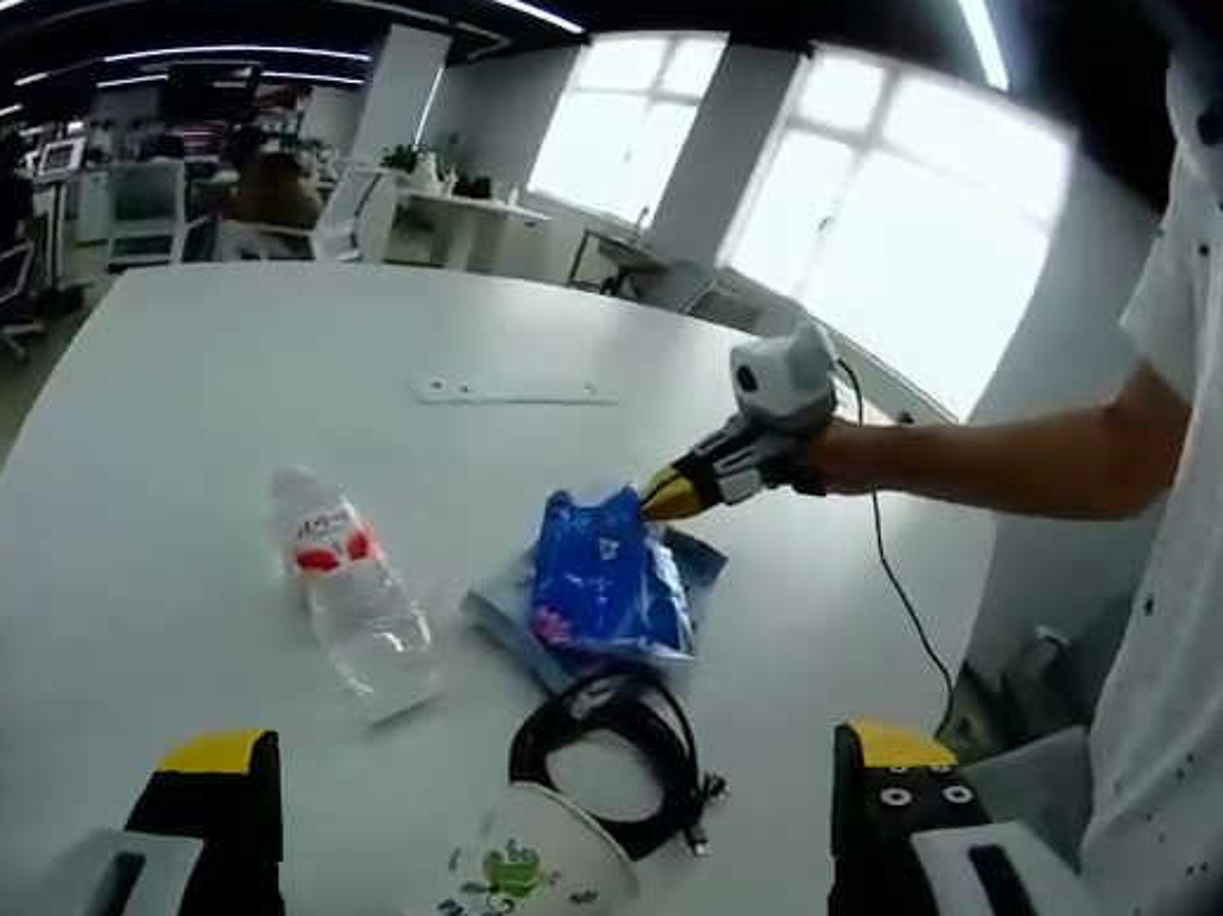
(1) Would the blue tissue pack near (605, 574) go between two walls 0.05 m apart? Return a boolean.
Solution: False
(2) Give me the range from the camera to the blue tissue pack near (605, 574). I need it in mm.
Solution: 335 mm
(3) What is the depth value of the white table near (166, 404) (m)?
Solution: 0.36 m
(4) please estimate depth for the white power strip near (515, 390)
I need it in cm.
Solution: 60 cm
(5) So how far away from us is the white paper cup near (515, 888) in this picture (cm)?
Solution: 14 cm
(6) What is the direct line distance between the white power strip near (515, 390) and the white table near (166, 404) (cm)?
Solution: 41 cm
